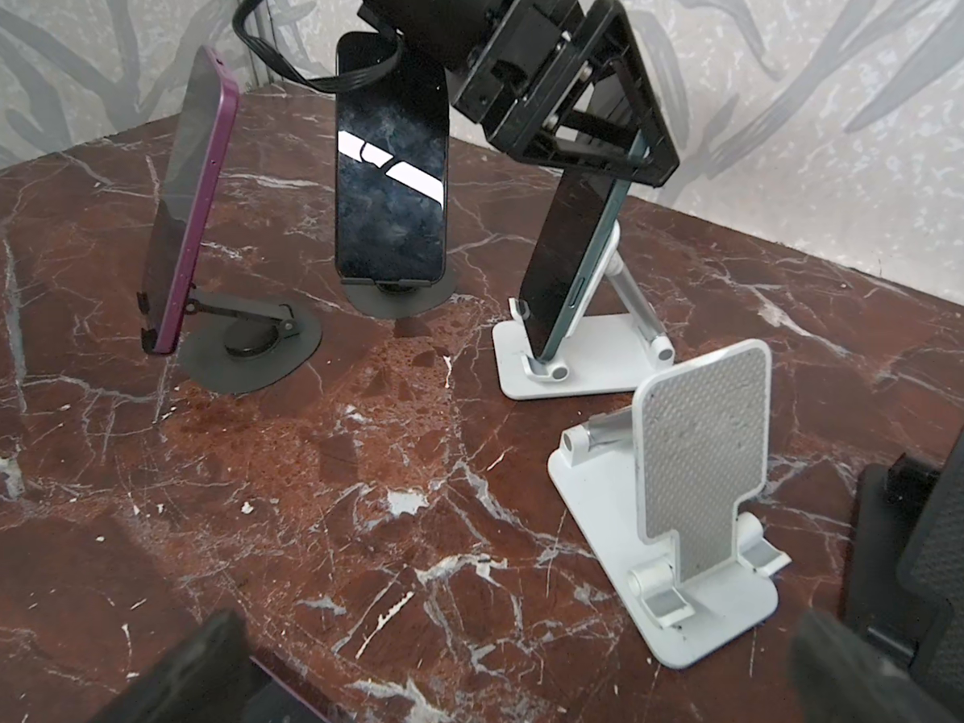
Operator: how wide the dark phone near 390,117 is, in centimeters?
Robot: 7.0 centimeters
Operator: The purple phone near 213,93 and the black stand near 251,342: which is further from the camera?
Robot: The black stand, it's more distant.
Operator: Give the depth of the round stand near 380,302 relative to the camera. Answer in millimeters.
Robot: About 396 millimeters.
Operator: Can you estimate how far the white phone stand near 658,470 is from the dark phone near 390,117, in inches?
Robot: Looks like 10.3 inches.
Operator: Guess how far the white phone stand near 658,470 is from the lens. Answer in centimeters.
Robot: Maybe 20.6 centimeters.
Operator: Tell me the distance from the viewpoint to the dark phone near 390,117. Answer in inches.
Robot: Looks like 13.7 inches.
